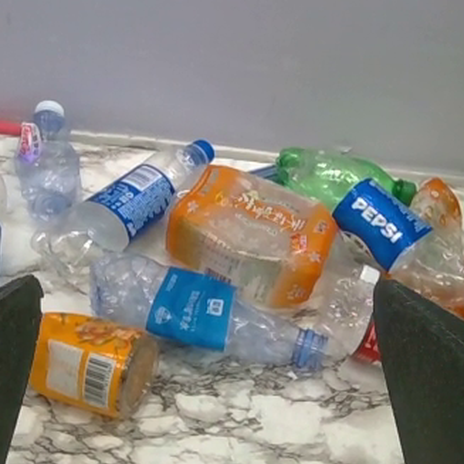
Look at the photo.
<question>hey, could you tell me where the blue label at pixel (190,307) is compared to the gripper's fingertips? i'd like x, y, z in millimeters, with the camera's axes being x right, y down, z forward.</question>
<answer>(-26, 49, 292)</answer>
